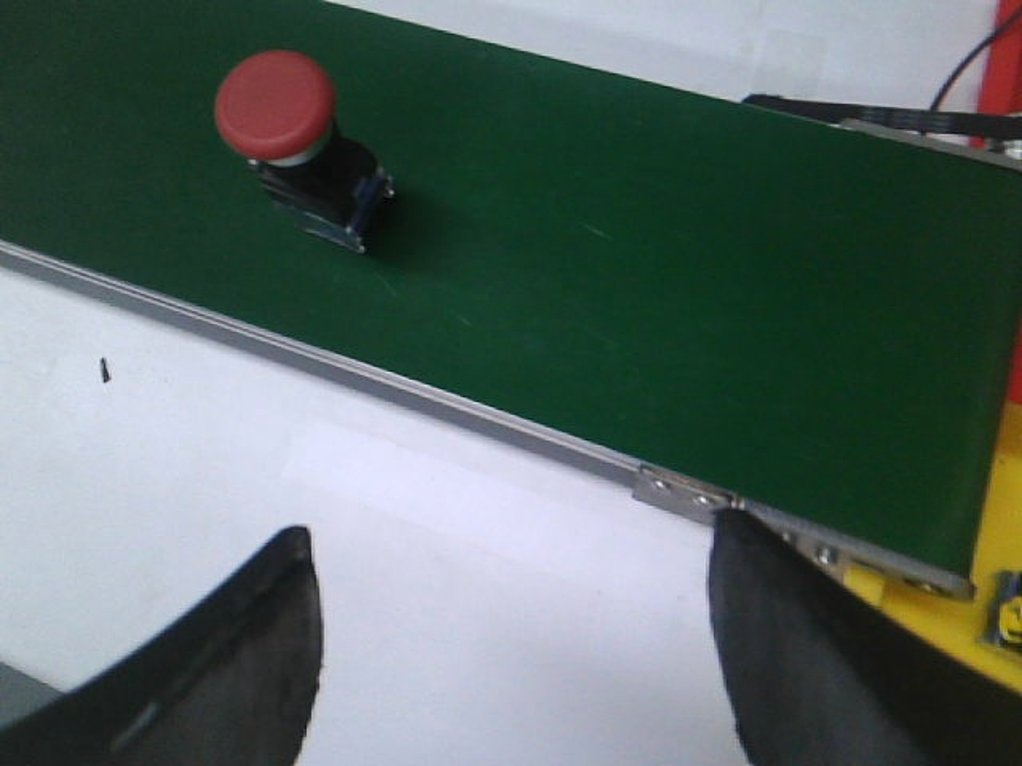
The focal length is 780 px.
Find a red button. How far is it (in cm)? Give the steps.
Pixel: (275, 99)
Edges: (218, 123), (330, 86)
Apparent size = sqrt((330 - 218)**2 + (123 - 86)**2) = 118 px
Real size ~ 3.5 cm
Depth = focal length * real size / apparent size = 780 * 3.5 / 118 = 23.1 cm
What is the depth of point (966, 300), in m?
0.283
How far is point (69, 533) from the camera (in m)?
0.362
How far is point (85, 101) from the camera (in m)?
0.346
